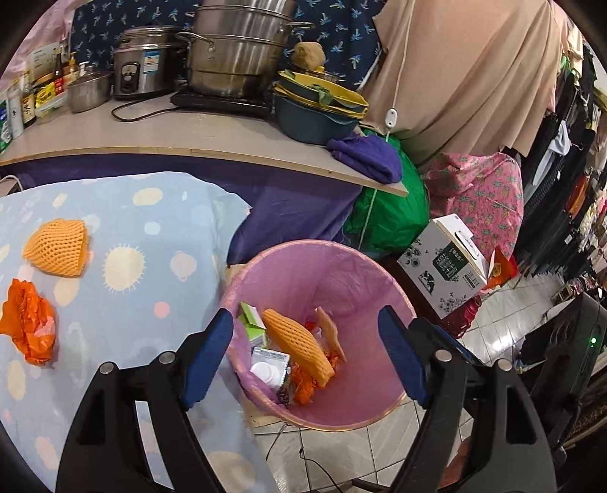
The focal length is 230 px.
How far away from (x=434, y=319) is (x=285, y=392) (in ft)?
2.085

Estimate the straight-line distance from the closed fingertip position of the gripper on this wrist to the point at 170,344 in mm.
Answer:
167

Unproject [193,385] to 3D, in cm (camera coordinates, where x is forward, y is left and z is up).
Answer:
(6.6, 4.0, -5.0)

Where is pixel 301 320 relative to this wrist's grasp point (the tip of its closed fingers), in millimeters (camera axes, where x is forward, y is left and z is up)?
(279, 5, -100)

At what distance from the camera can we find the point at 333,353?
362 mm

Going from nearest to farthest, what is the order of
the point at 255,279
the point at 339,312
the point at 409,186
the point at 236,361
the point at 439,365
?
the point at 439,365 < the point at 236,361 < the point at 255,279 < the point at 339,312 < the point at 409,186

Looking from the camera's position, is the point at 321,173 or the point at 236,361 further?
the point at 321,173

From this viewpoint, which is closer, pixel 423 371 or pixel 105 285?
pixel 423 371

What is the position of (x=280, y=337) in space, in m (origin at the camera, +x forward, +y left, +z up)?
(0.294, 0.032, -0.122)

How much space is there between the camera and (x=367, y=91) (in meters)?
0.718

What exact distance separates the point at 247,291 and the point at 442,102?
3.163 feet

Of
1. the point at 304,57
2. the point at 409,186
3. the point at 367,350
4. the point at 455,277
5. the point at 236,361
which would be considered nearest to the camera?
the point at 236,361

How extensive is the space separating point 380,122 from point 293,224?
1.786 feet

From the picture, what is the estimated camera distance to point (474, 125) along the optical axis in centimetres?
67.0

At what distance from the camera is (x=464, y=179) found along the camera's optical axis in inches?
29.46

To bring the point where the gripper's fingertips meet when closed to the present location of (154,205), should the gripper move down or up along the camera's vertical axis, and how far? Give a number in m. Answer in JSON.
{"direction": "up", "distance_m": 0.096}

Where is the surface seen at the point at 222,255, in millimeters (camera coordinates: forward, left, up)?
(363, 132, -14)

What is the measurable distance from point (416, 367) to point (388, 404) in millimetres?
190

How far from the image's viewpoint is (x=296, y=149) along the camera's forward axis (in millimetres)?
482

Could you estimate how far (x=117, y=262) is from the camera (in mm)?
222

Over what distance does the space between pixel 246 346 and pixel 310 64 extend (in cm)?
71.7

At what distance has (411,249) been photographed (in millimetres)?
731

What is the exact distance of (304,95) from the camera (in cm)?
41.6

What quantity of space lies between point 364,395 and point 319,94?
0.519 m

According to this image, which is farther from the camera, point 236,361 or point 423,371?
point 236,361

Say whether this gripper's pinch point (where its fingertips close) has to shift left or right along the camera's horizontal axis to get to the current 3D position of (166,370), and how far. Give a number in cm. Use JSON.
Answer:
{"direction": "left", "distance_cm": 4.8}

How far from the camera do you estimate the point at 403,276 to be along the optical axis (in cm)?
76.1
